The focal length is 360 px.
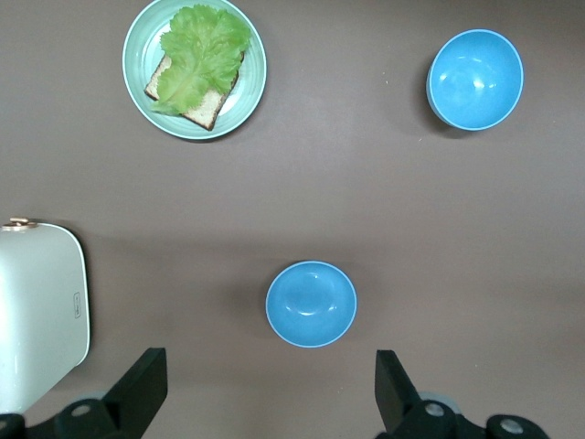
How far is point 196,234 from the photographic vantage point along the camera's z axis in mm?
550

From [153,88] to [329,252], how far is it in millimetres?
354

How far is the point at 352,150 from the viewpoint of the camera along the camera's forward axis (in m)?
0.541

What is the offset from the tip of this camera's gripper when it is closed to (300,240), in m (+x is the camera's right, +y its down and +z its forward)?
(0.018, -0.035, 0.394)

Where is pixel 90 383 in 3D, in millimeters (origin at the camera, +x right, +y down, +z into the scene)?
(-339, 264, 580)

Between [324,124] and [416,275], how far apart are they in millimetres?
282

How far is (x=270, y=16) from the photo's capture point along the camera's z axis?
508 mm

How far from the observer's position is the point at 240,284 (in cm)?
56.5

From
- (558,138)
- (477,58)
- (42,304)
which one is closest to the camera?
(42,304)

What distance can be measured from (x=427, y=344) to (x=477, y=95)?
1.326ft

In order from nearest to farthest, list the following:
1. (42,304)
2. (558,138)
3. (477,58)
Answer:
(42,304), (477,58), (558,138)

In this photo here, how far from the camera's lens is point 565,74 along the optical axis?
1.761ft

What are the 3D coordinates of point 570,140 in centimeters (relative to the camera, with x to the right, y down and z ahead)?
(43.3, -13.1, 55.2)

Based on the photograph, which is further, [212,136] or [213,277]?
[213,277]

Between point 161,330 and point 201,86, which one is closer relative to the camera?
point 201,86

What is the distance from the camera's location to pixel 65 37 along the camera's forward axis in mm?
499

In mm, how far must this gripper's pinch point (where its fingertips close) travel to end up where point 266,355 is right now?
450

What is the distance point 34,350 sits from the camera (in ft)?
1.384

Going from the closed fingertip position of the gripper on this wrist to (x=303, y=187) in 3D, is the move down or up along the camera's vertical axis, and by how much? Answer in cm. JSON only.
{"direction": "up", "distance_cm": 11.7}

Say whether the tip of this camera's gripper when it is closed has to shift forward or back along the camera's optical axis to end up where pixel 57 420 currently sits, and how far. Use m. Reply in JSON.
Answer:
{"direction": "back", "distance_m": 0.064}

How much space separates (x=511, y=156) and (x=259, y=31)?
0.431m

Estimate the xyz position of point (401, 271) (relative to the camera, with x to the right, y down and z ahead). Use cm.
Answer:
(17.2, 7.7, 57.3)

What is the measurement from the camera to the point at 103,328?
1.857ft

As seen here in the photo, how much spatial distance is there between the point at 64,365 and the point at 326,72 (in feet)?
1.845

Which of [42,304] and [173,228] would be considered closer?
[42,304]

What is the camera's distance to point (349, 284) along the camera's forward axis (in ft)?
1.725

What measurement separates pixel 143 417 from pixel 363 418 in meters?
0.577
